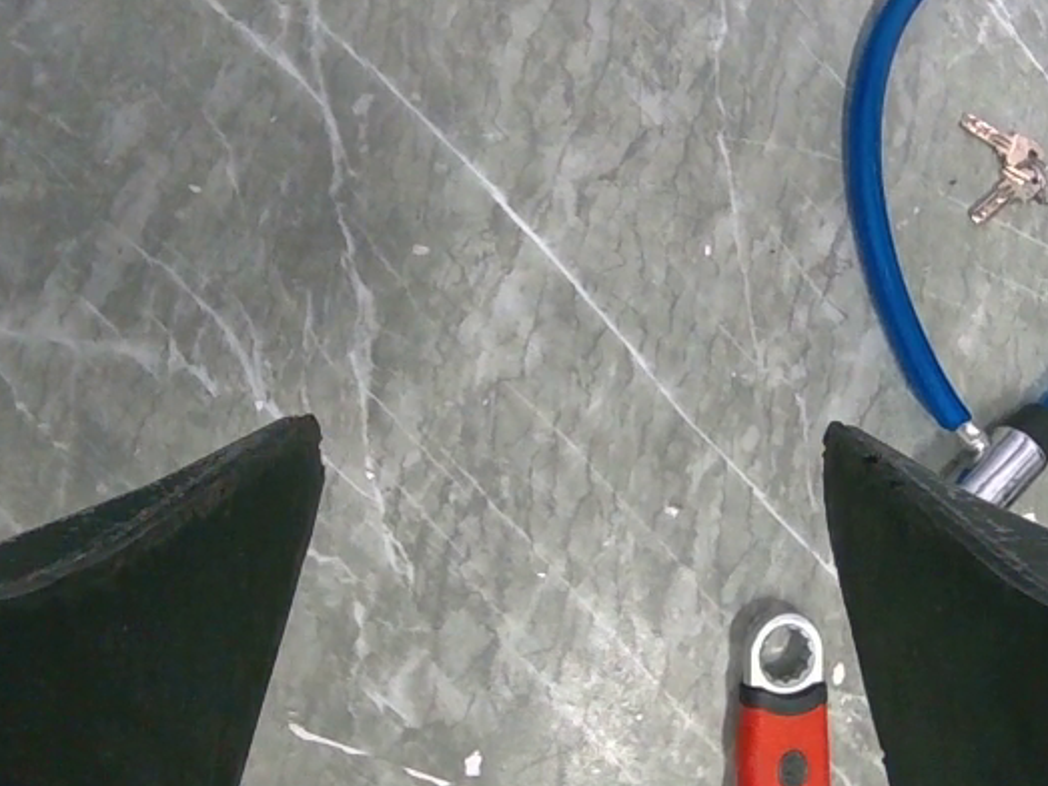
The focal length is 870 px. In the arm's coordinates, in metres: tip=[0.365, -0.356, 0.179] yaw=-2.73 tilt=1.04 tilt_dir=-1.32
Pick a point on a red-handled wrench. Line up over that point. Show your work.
Red-handled wrench: at (780, 732)
Spot straight below the gripper: (469, 445)
Gap right in the picture ≈ 0.113 m
Gap up in the picture ≈ -0.103 m
Picture right, in the arm's axes = (cos(yaw), sin(yaw)) = (cos(-2.73), sin(-2.73)) = (-0.916, -0.400)
Picture up, in the arm's axes = (-sin(yaw), cos(yaw)) = (0.400, -0.916)
Move = gap right × picture right + gap up × picture up = 0.113 × (-0.916, -0.400) + (-0.103) × (0.400, -0.916) = (-0.145, 0.049) m
Goal = tip + move = (0.365, -0.356) + (-0.145, 0.049) = (0.220, -0.307) m
Distance to move = √((-0.145)² + 0.049²) = 0.153 m
Lined up before the move (within 0.02 m)? 0.153 ≥ 0.02, so no
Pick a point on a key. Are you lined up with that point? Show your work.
Key: at (1016, 149)
Spot straight below the gripper: (469, 445)
Gap right in the picture ≈ 0.231 m
Gap up in the picture ≈ 0.128 m
Picture right, in the arm's axes = (cos(yaw), sin(yaw)) = (cos(-2.73), sin(-2.73)) = (-0.916, -0.400)
Picture up, in the arm's axes = (-sin(yaw), cos(yaw)) = (0.400, -0.916)
Move = gap right × picture right + gap up × picture up = 0.231 × (-0.916, -0.400) + 0.128 × (0.400, -0.916) = (-0.160, -0.210) m
Goal = tip + move = (0.365, -0.356) + (-0.160, -0.210) = (0.205, -0.566) m
Distance to move = √((-0.160)² + (-0.210)²) = 0.264 m
Lined up (within 0.02 m)? 0.264 ≥ 0.02, so no
